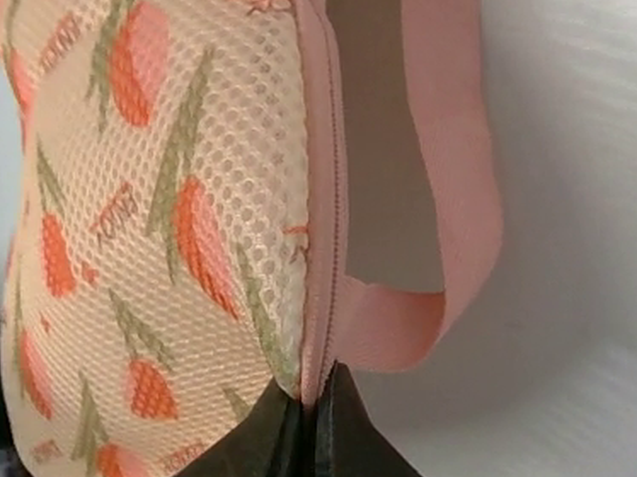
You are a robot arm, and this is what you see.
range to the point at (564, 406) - 0.176 m
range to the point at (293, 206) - 0.127 m
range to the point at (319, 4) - 0.142 m
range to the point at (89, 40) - 0.179 m
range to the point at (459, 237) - 0.177 m
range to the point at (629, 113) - 0.151 m
